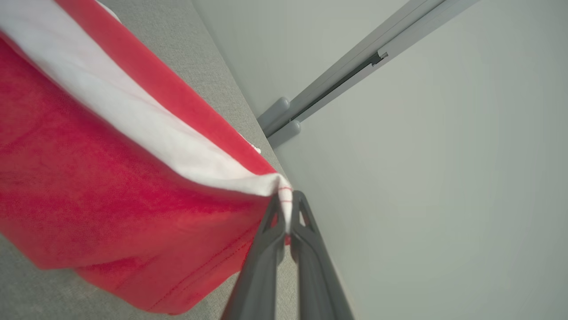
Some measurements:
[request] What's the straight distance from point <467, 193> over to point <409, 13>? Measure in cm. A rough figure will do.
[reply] around 35 centimeters
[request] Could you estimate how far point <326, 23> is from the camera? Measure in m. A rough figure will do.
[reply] around 0.48 meters
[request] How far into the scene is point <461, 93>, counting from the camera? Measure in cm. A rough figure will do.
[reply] around 38 centimeters
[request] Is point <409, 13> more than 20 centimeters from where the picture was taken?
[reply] yes
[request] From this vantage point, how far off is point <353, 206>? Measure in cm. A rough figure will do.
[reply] around 58 centimeters
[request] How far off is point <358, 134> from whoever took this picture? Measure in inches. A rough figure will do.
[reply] around 20 inches
